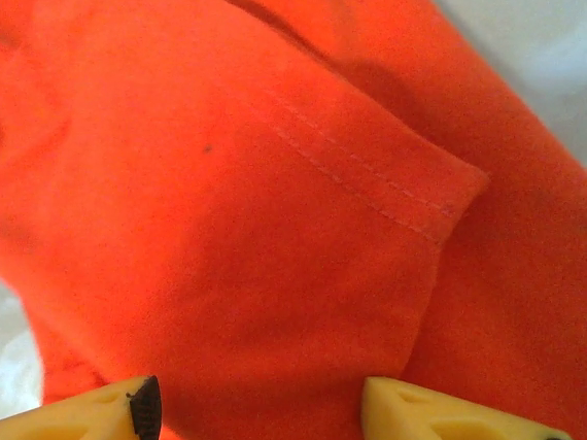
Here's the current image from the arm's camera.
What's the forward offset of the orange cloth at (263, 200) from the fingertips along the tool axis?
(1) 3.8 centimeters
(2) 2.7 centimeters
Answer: (2) 2.7 centimeters
